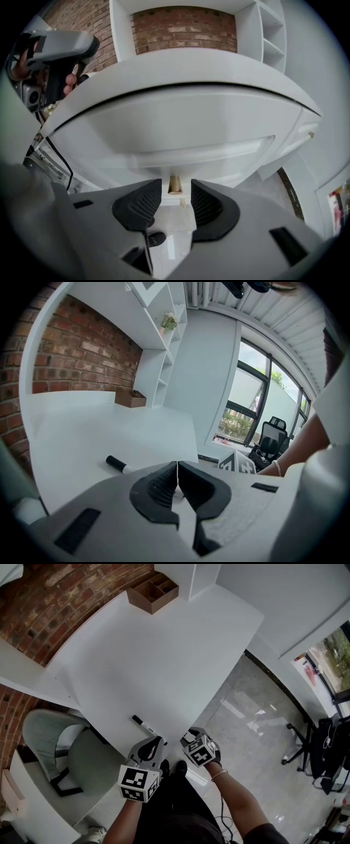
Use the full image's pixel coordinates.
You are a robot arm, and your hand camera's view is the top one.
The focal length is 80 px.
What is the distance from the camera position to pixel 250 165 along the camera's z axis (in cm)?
11.8

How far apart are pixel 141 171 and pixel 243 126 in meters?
0.125

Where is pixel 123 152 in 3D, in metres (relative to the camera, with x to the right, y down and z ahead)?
(-0.054, 0.014, 0.076)

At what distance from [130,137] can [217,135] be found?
0.076 metres

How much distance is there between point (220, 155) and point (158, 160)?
0.069 metres

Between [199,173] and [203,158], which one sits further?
[199,173]

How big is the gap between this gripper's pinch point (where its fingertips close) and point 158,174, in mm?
18

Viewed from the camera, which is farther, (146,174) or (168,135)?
(146,174)

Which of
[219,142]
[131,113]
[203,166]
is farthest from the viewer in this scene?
[203,166]

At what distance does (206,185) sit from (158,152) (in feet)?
0.218

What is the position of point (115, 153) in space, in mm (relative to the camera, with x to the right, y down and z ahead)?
(-65, 16, 77)

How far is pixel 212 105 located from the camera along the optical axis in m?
0.052

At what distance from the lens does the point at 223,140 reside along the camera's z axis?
0.075 metres

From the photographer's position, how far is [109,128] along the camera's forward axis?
5.7 centimetres

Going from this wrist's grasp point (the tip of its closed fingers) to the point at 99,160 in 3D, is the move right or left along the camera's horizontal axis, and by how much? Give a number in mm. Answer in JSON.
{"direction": "left", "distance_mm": 92}

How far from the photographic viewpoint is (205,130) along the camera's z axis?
0.215ft

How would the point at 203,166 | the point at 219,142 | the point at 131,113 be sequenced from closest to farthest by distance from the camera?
1. the point at 131,113
2. the point at 219,142
3. the point at 203,166

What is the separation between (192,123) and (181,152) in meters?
0.034

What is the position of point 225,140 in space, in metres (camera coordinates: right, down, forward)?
(0.049, 0.001, 0.075)

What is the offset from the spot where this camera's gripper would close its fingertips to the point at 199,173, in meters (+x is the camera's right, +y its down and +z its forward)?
(0.040, -0.004, 0.004)

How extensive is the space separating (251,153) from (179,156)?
104mm

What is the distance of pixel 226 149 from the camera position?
0.271 ft

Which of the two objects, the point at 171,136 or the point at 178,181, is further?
the point at 178,181

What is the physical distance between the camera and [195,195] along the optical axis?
0.092 meters

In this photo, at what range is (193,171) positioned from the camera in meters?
0.107

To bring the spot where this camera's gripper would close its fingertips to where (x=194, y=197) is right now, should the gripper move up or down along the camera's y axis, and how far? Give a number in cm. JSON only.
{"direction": "down", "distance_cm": 2.4}

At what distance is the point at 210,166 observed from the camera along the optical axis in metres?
0.100
